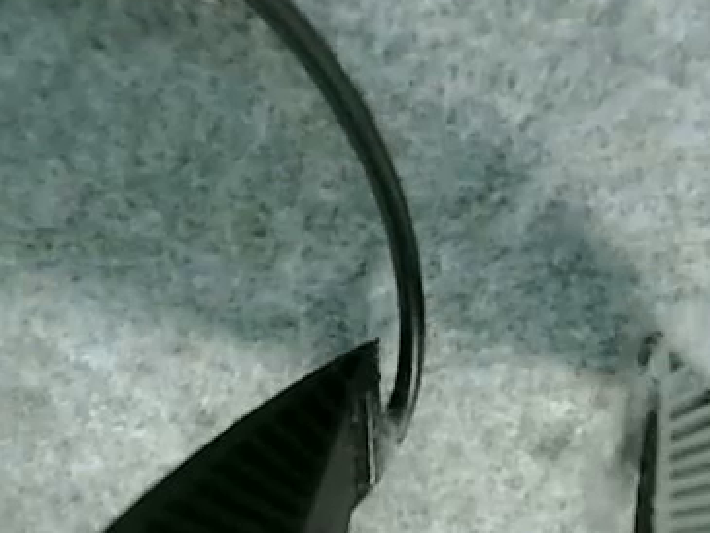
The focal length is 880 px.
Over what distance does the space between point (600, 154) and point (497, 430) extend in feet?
0.145

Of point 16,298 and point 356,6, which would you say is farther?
point 16,298

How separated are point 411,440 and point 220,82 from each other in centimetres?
5.8

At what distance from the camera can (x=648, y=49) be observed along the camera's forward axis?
101 millimetres

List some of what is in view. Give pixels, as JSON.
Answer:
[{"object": "black cord", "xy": [384, 177]}]

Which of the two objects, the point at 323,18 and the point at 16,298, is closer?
the point at 323,18

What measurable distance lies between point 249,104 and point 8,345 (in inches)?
2.01

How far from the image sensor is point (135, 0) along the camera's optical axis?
10.5cm

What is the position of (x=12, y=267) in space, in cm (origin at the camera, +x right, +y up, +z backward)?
(-4.6, 0.0, -12.3)

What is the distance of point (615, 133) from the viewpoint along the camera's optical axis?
0.105 meters

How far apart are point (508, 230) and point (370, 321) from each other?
23 mm

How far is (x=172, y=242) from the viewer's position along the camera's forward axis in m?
0.119

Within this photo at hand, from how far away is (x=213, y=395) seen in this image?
12.9 centimetres

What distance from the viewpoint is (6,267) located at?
0.123m

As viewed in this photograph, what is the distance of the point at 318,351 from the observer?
124mm

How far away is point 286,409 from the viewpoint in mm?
112

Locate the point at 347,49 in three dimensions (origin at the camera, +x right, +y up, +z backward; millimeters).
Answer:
(-1, 26, -105)
